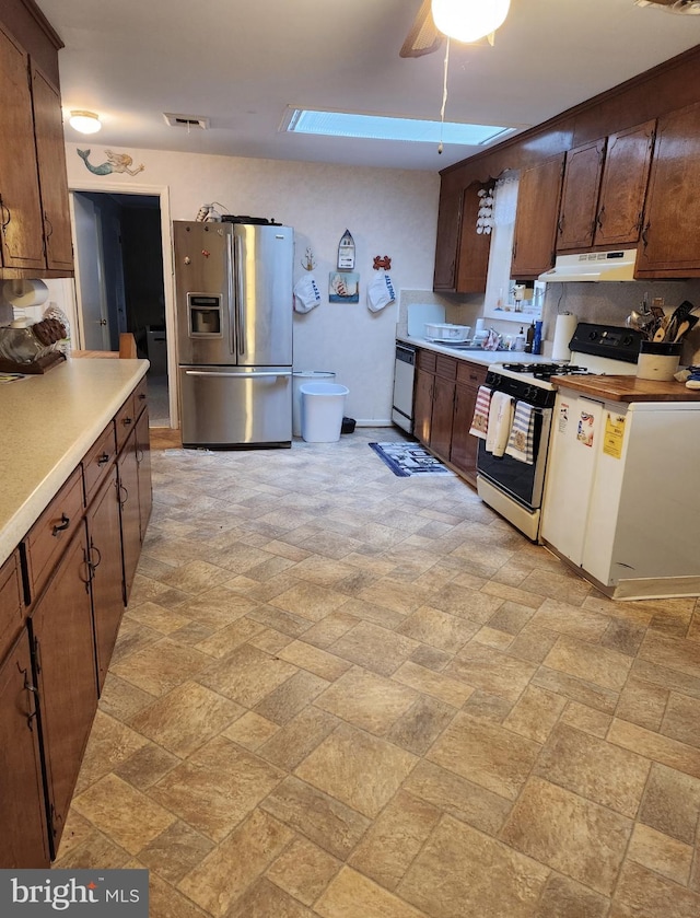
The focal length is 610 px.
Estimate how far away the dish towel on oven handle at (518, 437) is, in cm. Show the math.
Edges: (529, 404), (518, 460)
Actual span ≈ 31.4 cm
Apparent span = √((529 − 518)² + (460 − 404)²) = 57 px
Distance = focal length × actual span / apparent span = 610 × 31.4 / 57 = 336.0 cm
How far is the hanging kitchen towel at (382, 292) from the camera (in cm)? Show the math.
Edges: (380, 271), (380, 311)
Actual span ≈ 37.8 cm
Apparent span = 311 − 271 = 40 px
Distance = focal length × actual span / apparent span = 610 × 37.8 / 40 = 576.5 cm
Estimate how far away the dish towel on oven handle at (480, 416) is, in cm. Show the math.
Edges: (487, 387), (476, 438)
Actual span ≈ 32.6 cm
Apparent span = √((487 − 476)² + (438 − 387)²) = 52 px
Distance = focal length × actual span / apparent span = 610 × 32.6 / 52 = 382.4 cm
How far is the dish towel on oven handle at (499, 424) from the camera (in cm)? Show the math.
Edges: (503, 393), (495, 456)
Actual span ≈ 37.4 cm
Apparent span = √((503 − 495)² + (456 − 393)²) = 64 px
Distance = focal length × actual span / apparent span = 610 × 37.4 / 64 = 356.5 cm
